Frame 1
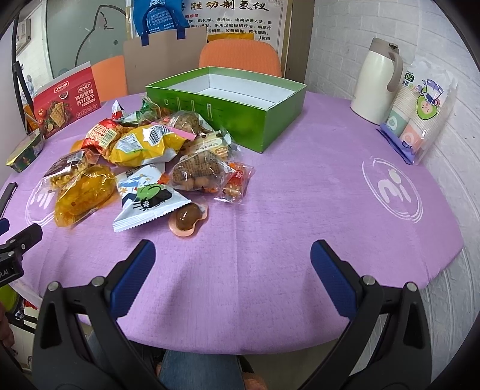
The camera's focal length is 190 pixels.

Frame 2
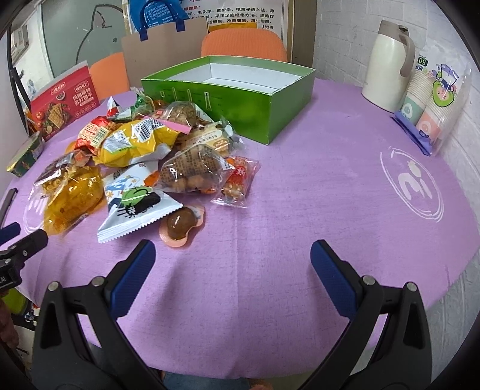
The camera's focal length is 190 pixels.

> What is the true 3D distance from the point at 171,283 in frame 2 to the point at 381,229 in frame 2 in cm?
20.4 cm
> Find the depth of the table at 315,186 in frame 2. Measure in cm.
18.0 cm
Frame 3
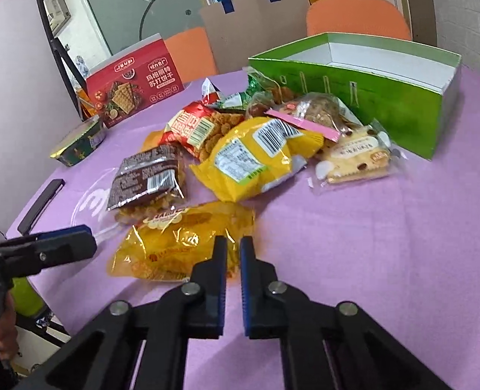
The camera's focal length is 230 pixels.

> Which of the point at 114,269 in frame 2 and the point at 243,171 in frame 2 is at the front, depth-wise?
the point at 114,269 in frame 2
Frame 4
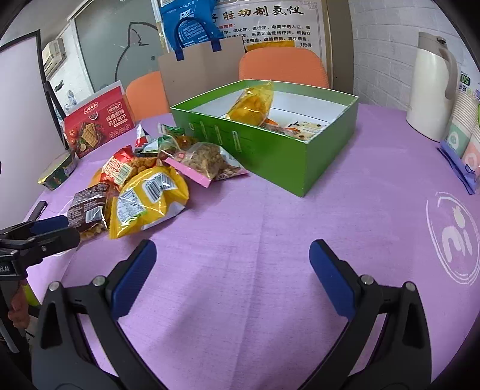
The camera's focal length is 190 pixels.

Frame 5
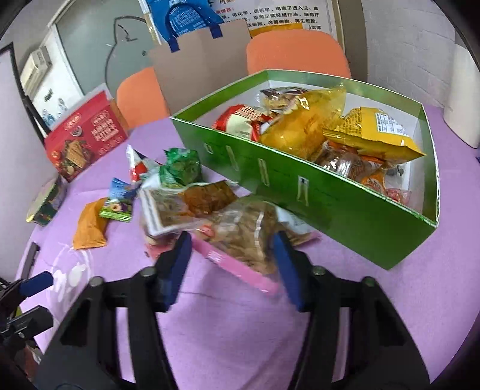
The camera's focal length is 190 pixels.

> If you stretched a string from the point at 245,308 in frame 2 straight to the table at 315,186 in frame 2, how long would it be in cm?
13.6 cm
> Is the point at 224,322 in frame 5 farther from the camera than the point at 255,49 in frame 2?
nope
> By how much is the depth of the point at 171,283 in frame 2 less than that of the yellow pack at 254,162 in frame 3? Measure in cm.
6.0 cm
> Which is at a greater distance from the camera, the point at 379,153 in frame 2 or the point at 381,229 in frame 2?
the point at 379,153 in frame 2
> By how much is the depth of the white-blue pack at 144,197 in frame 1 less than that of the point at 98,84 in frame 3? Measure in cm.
28.2 cm
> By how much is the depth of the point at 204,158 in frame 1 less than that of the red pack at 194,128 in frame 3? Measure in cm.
6.1 cm
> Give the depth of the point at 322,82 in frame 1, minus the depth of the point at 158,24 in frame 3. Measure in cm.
-24.9 cm
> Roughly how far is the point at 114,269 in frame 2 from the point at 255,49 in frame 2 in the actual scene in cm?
80.1 cm
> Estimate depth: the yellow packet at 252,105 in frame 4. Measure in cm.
23.5 cm
